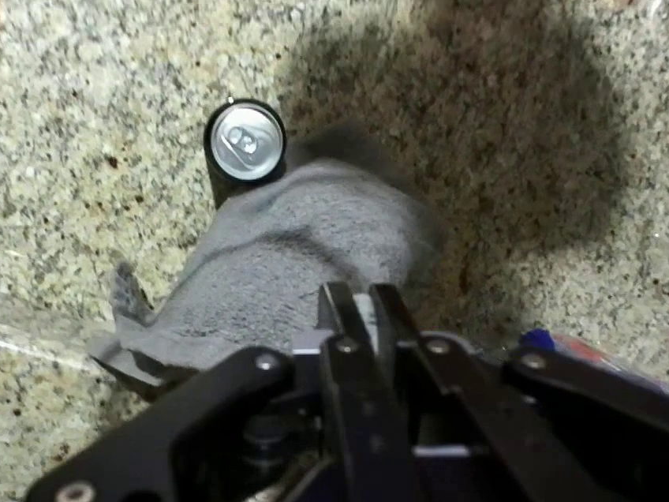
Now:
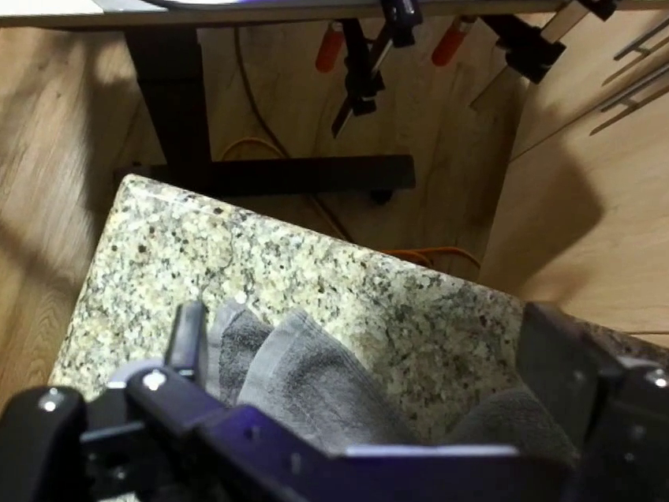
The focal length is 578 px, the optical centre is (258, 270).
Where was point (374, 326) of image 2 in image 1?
out of view
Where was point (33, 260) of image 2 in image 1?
out of view
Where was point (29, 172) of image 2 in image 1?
out of view
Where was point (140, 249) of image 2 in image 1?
out of view
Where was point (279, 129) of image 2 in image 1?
out of view
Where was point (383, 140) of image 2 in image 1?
out of view
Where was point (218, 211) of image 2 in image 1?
out of view
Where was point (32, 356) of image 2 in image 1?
out of view
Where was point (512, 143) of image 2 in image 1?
out of view
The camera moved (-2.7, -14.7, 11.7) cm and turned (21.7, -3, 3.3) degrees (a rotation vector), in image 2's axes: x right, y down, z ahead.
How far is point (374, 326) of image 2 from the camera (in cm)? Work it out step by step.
Same point in image 1: out of view, so can't triangulate
Depth ~ 47.1 cm
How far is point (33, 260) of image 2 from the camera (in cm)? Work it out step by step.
Same point in image 1: out of view, so can't triangulate
Depth ~ 134.3 cm
